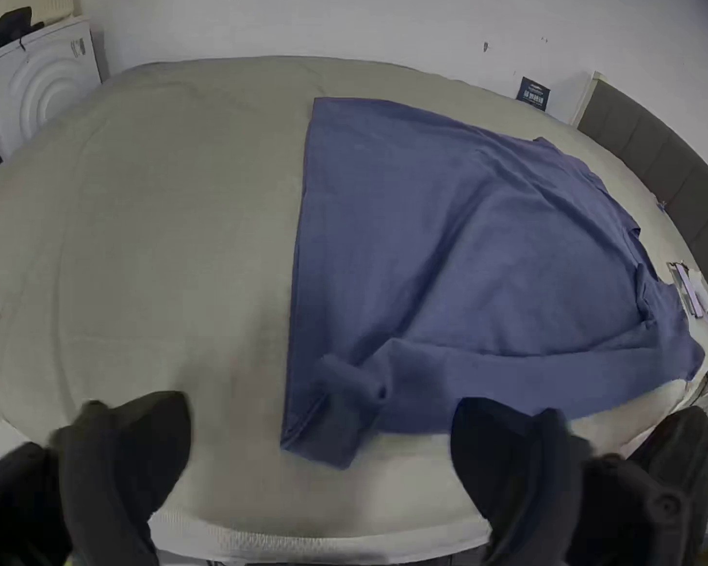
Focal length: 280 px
The camera sees pixel (x=85, y=199) at a depth of 202 millimetres.
The depth at pixel (x=96, y=352) is 131 millimetres.
Pixel (x=354, y=64) is at a depth of 699 millimetres.
